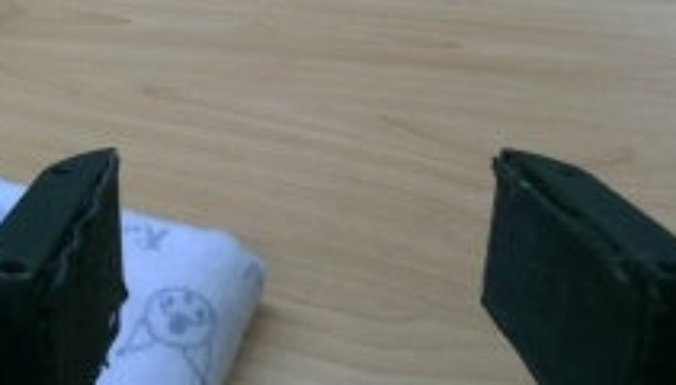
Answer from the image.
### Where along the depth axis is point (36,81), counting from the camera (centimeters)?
34 cm.

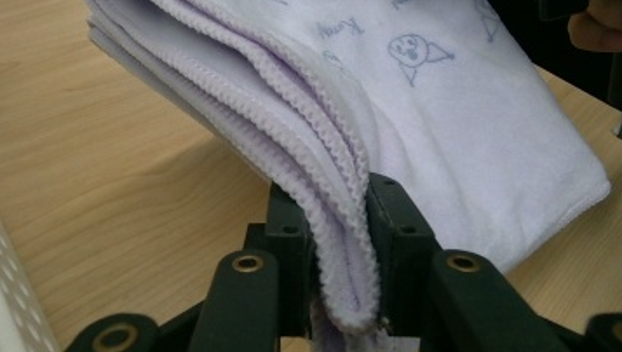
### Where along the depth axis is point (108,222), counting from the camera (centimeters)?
21 cm.

